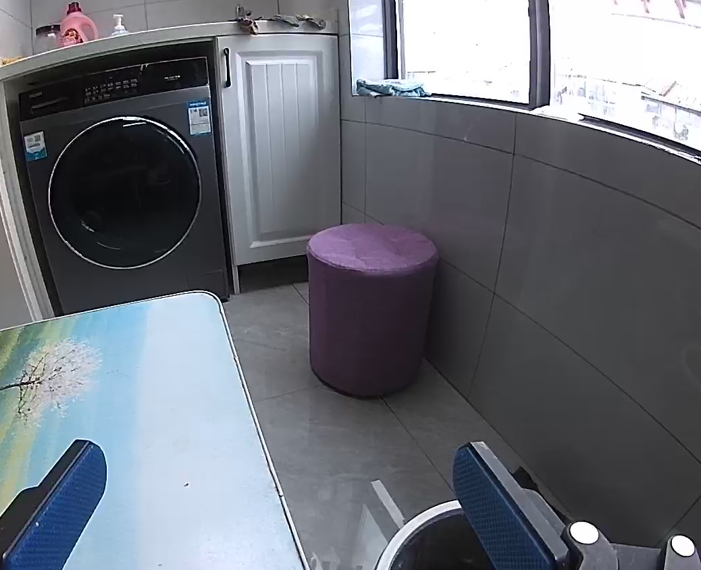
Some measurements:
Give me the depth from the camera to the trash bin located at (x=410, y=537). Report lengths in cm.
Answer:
Around 40.7 centimeters.
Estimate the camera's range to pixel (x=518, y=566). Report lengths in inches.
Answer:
Around 2.7 inches.
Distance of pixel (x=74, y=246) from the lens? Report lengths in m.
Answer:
Around 1.069 meters.
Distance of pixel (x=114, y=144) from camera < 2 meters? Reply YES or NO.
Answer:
YES.
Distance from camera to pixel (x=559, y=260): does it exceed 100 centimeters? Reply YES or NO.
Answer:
NO.
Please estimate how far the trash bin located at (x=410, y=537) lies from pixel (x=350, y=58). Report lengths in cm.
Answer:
Around 128.8 centimeters.
